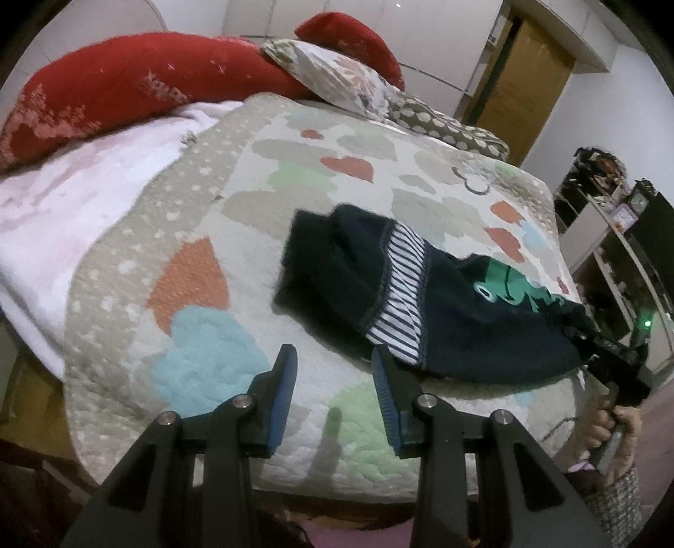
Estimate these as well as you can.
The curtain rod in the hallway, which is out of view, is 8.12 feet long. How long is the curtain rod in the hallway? 8.12 feet
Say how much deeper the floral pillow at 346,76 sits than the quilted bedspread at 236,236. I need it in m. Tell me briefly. Around 0.31 meters deeper.
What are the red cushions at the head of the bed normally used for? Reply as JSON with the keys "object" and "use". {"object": "red cushions", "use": "supporting the head or back while resting"}
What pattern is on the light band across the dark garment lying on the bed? Dark and white stripes
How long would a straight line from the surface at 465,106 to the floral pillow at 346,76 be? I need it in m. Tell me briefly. Around 2.44 meters.
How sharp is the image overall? Somewhat soft and grainy
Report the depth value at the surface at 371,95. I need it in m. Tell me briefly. Looks like 0.63 meters.
